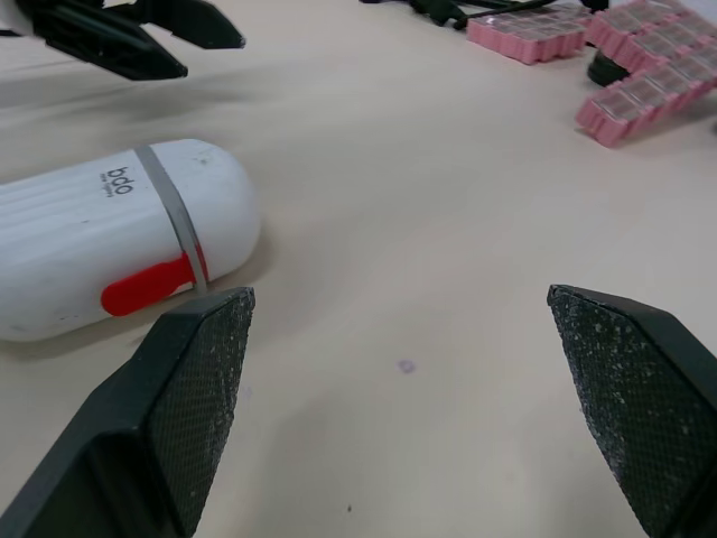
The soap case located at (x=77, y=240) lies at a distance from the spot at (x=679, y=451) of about 16.4 cm.
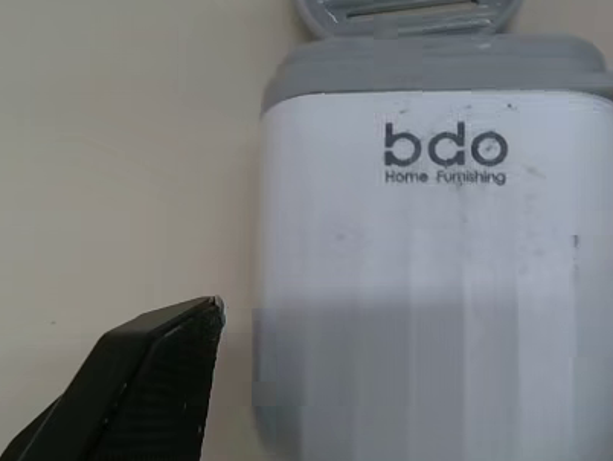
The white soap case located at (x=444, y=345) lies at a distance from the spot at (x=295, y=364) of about 2.2 cm.
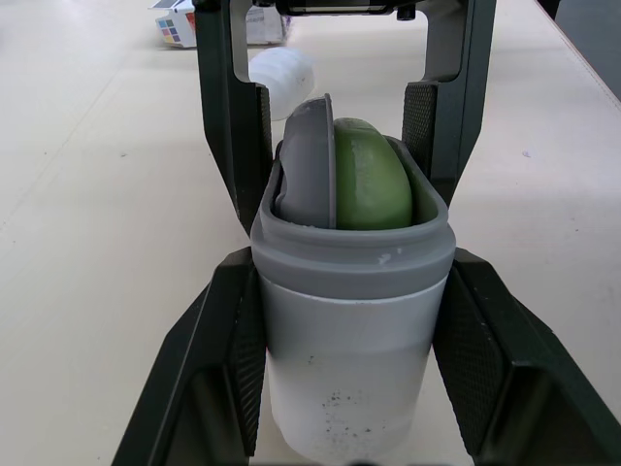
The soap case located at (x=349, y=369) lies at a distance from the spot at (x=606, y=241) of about 15.9 cm.
